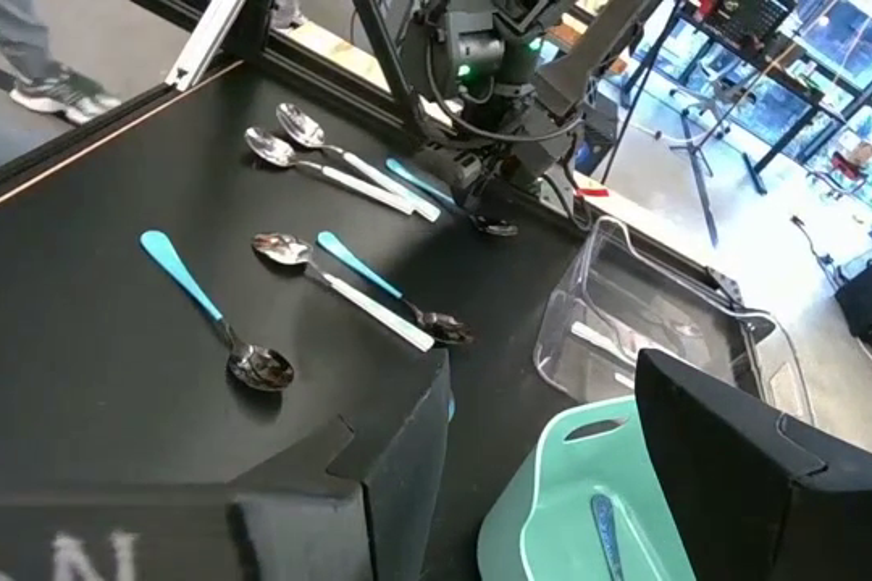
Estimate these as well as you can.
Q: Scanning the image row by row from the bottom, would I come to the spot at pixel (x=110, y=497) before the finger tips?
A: Yes.
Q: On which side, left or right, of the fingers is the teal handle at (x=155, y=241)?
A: Left, as far as I can tell.
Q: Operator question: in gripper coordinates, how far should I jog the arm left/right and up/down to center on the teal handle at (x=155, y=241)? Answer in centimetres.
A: Aligning the claw with the teal handle at (x=155, y=241) in gripper coordinates takes 27.9 centimetres left and 5.4 centimetres down.
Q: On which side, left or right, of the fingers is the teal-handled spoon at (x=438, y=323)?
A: Left, as far as I can tell.
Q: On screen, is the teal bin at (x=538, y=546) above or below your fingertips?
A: The teal bin at (x=538, y=546) appears below the fingertips in the image.
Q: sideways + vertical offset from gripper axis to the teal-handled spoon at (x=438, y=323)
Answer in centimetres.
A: The gripper should go 7.2 centimetres left and 14.4 centimetres down.
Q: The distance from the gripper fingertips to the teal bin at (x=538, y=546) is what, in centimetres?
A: My estimate: 32.4 centimetres.
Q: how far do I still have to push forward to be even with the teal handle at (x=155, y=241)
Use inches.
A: Something like 11.3 inches.
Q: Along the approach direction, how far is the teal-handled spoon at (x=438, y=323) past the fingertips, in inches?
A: Around 13.2 inches forward.
